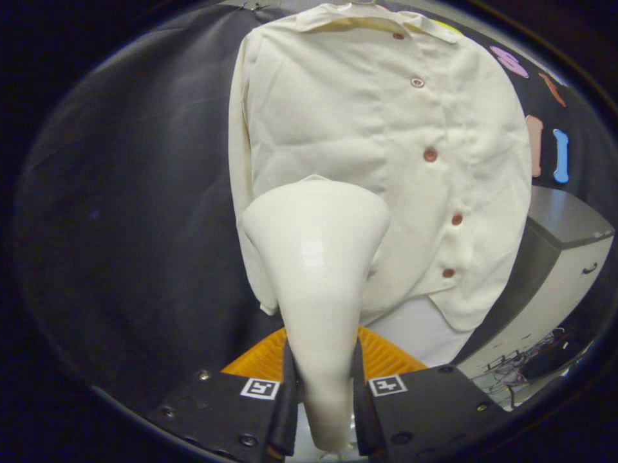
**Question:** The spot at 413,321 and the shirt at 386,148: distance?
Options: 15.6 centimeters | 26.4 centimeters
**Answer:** 26.4 centimeters

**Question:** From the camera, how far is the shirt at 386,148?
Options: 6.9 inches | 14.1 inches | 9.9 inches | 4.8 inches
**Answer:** 6.9 inches

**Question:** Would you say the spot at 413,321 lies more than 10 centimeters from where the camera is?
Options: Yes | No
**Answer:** Yes

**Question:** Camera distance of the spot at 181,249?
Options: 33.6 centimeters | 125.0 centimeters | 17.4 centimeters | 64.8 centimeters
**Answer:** 33.6 centimeters

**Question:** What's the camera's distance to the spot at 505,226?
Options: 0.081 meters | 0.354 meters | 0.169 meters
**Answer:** 0.169 meters

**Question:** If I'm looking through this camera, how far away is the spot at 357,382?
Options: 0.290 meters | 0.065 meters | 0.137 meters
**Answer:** 0.065 meters

